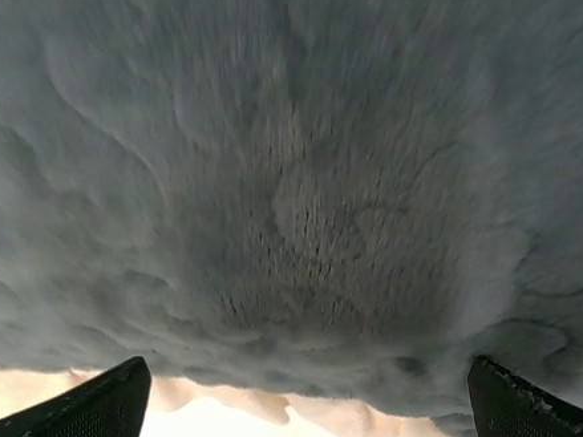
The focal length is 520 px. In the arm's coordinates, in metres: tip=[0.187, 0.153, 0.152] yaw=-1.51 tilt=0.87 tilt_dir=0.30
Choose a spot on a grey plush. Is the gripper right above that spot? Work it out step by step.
Grey plush: pixel (320, 172)
Where the gripper would land: (310, 363)
Offset right in the image ≈ 0.012 m
Offset up in the image ≈ 0.048 m
Image right, in the arm's axes = (cos(yaw), sin(yaw)) = (cos(-1.51), sin(-1.51)) = (0.061, -0.998)
Image up, in the arm's axes = (-sin(yaw), cos(yaw)) = (0.998, 0.061)
Move = offset right × image right + offset up × image up = 0.012 × (0.061, -0.998) + 0.048 × (0.998, 0.061) = (0.049, -0.009) m
New position = tip + move = (0.187, 0.153) + (0.049, -0.009) = (0.236, 0.144) m
Distance to move = √(0.049² + (-0.009)²) = 0.050 m
Lined up (within 0.02 m)? 0.050 ≥ 0.02, so no
